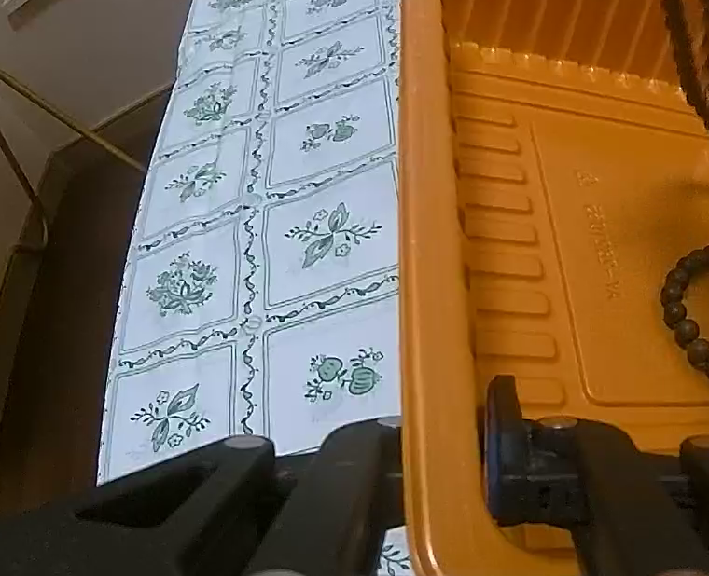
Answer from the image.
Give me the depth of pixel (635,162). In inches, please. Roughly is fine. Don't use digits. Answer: ten inches
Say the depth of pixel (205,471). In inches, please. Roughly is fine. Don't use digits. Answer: three inches
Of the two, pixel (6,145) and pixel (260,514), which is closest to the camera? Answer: pixel (260,514)
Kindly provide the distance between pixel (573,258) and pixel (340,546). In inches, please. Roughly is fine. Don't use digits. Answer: six inches
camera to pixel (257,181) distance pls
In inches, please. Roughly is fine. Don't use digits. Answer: sixteen inches
